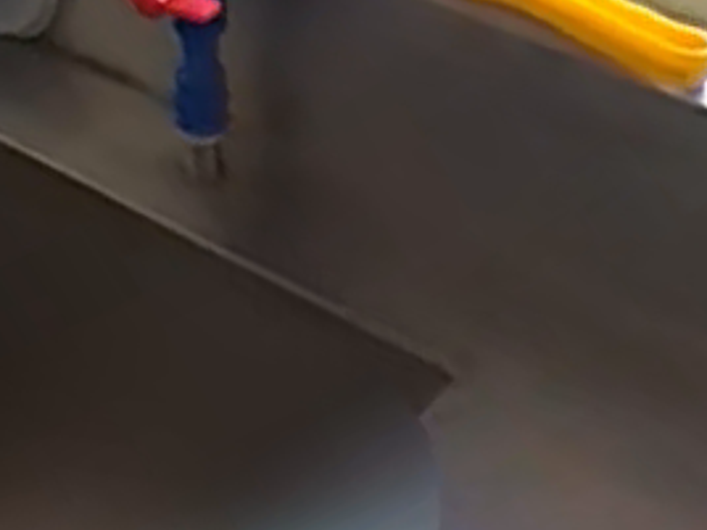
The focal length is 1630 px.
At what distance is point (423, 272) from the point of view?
95.4 cm

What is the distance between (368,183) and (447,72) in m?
0.108

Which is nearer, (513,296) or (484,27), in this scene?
(484,27)

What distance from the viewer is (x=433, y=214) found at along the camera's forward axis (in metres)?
0.922

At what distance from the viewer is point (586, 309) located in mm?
912

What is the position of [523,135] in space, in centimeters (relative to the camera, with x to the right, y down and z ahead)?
(8.8, -6.7, 85.7)

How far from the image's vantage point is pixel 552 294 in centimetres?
91.6

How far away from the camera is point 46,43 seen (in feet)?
3.227

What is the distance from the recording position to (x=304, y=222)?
0.984m

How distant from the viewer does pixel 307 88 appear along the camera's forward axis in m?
0.905

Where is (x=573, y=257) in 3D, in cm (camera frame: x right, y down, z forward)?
(11.9, -0.5, 89.7)

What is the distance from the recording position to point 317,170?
3.115 ft

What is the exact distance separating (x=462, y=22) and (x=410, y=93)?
2.74 inches

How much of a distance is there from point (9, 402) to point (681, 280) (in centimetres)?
58.6

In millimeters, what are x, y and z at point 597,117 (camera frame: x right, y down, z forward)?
(122, -74, 827)

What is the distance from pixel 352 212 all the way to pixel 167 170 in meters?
0.111

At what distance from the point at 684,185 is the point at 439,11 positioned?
153mm

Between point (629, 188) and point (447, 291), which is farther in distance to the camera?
point (447, 291)

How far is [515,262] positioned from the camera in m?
0.915

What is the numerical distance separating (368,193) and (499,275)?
0.088m
